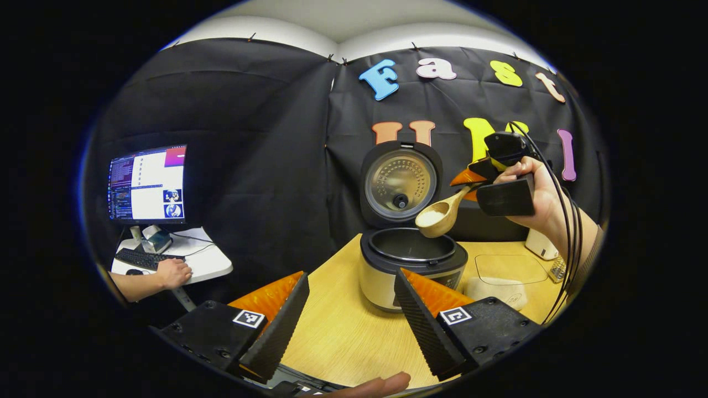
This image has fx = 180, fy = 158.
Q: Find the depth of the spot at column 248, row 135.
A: 26.2 inches
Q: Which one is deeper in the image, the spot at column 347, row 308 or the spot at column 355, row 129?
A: the spot at column 355, row 129
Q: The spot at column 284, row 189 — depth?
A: 32.1 inches
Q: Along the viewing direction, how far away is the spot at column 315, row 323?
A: 9.7 inches
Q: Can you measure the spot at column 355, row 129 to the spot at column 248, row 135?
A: 21.5 inches
